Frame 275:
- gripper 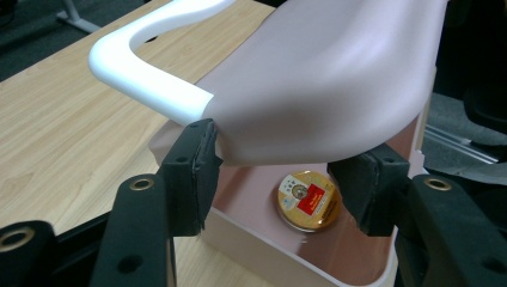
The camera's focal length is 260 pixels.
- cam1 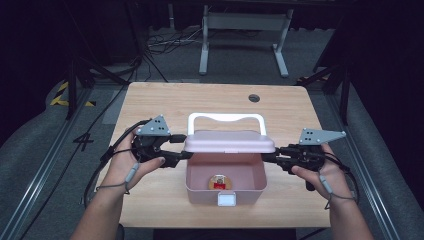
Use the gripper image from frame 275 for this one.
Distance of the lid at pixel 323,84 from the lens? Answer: 71mm
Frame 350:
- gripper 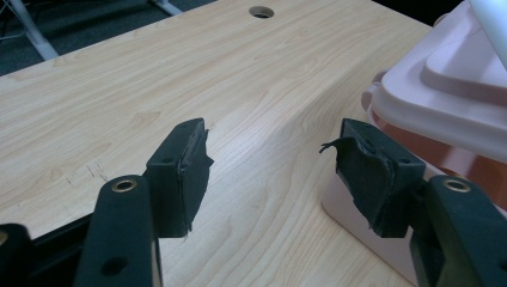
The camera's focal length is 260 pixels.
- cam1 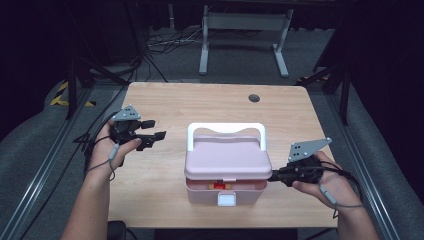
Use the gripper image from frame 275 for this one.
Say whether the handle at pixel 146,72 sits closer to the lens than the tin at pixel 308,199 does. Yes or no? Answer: yes
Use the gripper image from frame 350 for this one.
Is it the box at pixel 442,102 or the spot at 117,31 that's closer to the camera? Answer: the box at pixel 442,102
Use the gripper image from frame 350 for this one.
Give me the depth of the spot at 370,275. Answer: 227mm
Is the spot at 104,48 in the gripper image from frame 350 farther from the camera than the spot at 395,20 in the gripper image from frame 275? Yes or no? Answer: yes
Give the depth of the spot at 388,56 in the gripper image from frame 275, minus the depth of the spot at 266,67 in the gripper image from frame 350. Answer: -322mm
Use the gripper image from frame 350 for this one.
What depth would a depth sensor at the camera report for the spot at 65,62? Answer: 356mm
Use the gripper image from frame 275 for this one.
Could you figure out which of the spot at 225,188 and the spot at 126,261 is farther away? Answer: the spot at 225,188
